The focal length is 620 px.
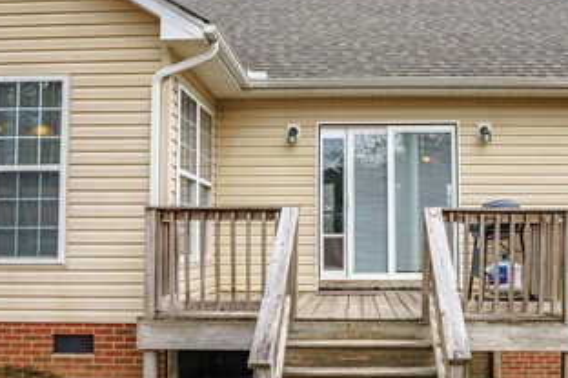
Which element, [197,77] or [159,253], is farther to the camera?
[197,77]

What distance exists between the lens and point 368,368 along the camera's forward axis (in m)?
4.85

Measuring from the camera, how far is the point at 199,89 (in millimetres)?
7417

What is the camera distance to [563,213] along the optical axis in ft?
16.5

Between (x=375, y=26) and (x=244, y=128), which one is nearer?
(x=244, y=128)

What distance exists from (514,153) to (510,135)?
0.79ft

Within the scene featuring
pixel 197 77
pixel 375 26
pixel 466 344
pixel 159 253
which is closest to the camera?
pixel 466 344

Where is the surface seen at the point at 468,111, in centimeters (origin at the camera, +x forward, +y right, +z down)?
(779, 240, -100)

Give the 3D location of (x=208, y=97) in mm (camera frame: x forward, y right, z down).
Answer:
(7822, -899, -1124)

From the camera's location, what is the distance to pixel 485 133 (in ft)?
25.2

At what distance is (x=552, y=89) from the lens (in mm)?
7348

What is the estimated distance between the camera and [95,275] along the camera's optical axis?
6395mm

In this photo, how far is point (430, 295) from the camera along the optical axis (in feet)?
16.9

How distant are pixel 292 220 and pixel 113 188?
2146 mm

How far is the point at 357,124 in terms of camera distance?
799 cm

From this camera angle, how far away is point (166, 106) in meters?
6.40

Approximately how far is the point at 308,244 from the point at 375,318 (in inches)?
106

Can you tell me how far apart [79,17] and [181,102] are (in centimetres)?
127

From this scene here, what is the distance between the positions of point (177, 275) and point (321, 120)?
316cm

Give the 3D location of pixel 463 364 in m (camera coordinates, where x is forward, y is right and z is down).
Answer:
(3.74, 1.13, 1.11)

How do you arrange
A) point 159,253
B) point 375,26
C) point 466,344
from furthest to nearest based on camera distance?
point 375,26 → point 159,253 → point 466,344

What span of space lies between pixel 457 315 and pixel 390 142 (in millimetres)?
4069

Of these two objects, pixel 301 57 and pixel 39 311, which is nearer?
pixel 39 311
